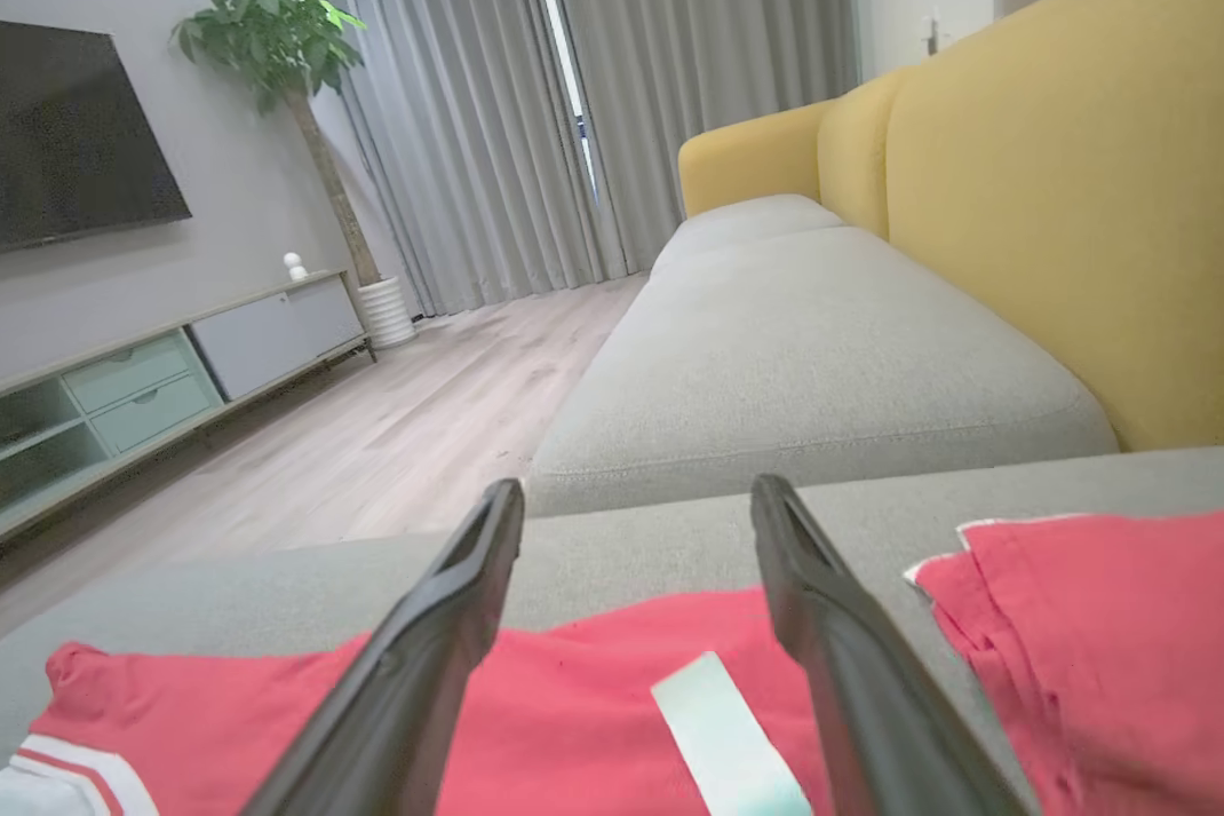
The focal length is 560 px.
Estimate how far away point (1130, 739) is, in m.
0.151
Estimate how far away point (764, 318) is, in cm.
74.5
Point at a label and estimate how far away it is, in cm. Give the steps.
Pixel: (720, 736)
Opposite edges: (691, 775), (762, 731)
Span in pixels = √((762 - 691)² + (775 - 731)²) = 84 px
True span ≈ 2.6 cm
Depth = focal length × true span / span in pixels = 560 × 2.6 / 84 = 17.3 cm
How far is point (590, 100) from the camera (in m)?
3.210
